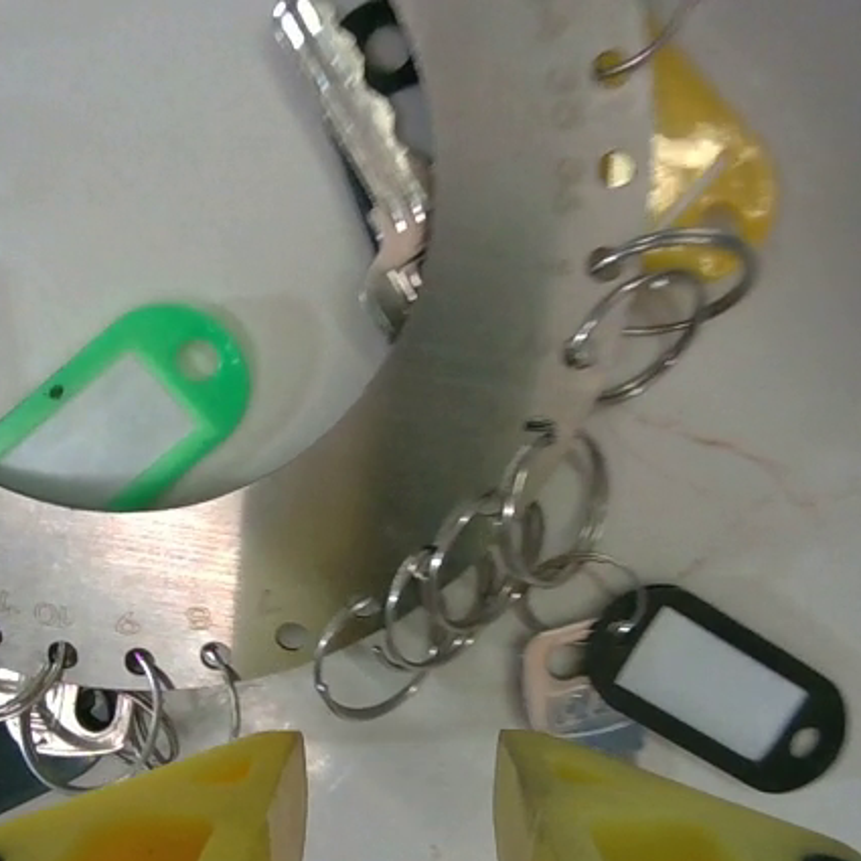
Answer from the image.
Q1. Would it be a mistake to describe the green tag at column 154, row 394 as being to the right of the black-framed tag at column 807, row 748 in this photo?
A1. yes

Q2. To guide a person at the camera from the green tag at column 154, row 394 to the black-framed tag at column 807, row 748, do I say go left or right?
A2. right

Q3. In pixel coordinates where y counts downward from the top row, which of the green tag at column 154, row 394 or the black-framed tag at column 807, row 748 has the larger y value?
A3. the black-framed tag

